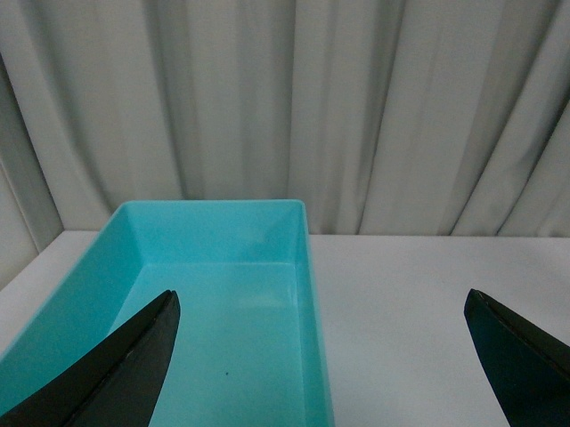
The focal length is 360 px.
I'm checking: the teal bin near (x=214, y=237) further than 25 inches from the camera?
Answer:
No
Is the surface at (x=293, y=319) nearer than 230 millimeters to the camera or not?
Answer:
No
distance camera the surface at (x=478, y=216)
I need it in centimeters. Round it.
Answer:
Around 57 centimeters
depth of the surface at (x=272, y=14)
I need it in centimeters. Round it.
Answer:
Around 42 centimeters
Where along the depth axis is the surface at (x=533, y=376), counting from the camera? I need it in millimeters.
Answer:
Around 76 millimeters
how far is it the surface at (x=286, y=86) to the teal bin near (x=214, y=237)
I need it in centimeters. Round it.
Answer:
Around 22 centimeters
